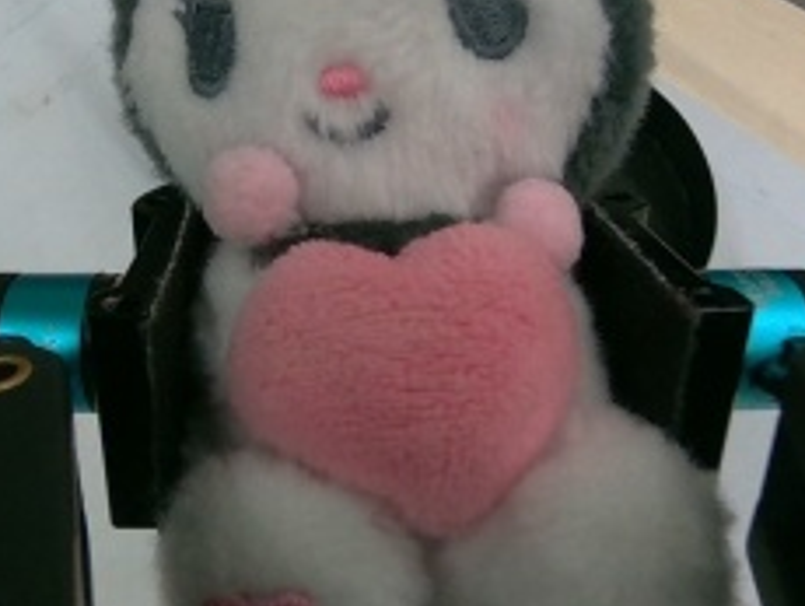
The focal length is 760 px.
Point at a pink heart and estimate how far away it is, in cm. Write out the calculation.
Location: (407, 355)
Endpoints: (269, 269), (556, 430)
Apparent span = √((556 - 269)² + (430 - 269)²) = 329 px
Real span ≈ 3.0 cm
Depth = focal length × real span / apparent span = 760 × 3.0 / 329 = 6.9 cm
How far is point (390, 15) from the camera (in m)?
0.075
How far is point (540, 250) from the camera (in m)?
0.075
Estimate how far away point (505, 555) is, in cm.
6.5
